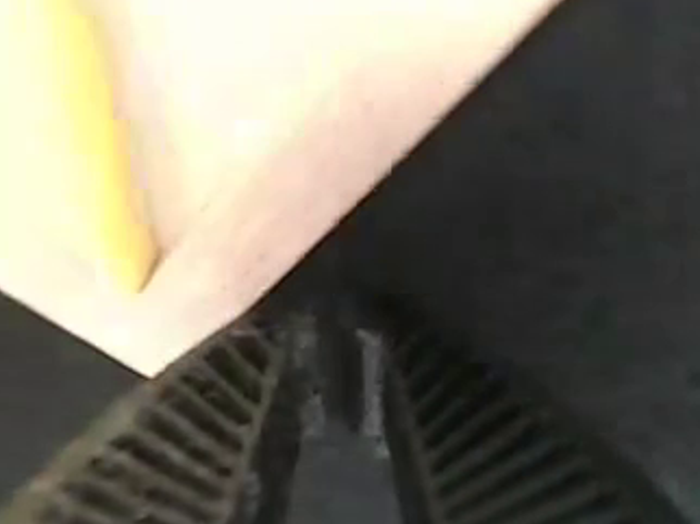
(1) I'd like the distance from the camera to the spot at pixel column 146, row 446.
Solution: 10.2 cm.
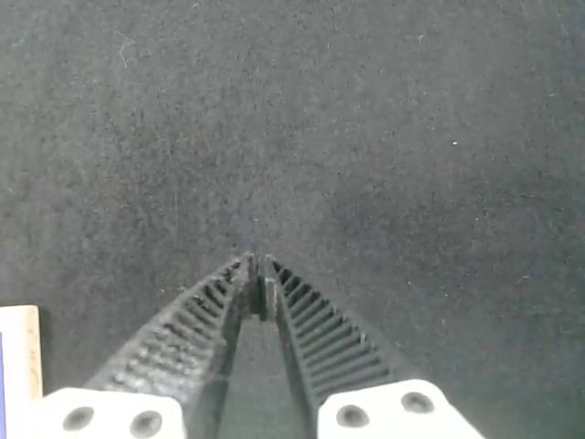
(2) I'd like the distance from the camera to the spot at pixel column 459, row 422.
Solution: 7.5 cm.
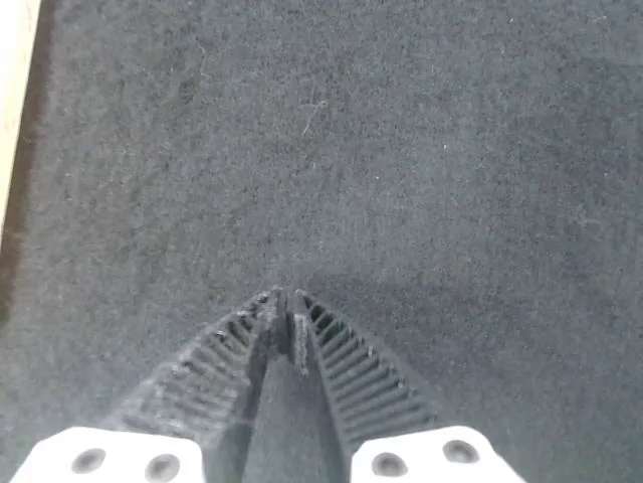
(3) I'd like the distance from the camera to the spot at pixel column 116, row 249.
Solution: 13.6 cm.
